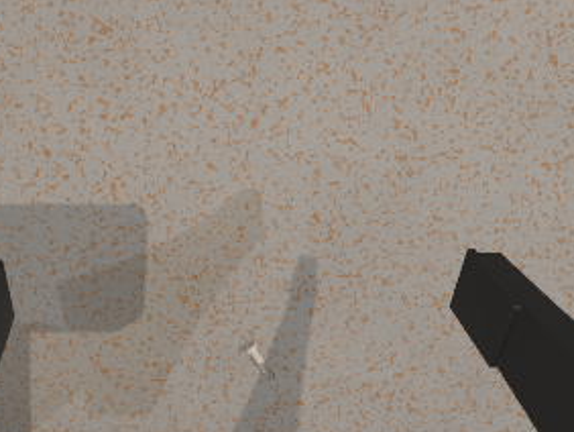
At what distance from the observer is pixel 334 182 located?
19.3 cm

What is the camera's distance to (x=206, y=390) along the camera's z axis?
204mm

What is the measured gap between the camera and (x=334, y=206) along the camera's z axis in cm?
19.6

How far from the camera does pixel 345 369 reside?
0.213 metres

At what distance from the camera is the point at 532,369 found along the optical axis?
10.6 centimetres

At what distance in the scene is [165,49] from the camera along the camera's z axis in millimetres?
171

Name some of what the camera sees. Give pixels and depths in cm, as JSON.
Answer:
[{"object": "bolt", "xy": [259, 359], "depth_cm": 20.1}]
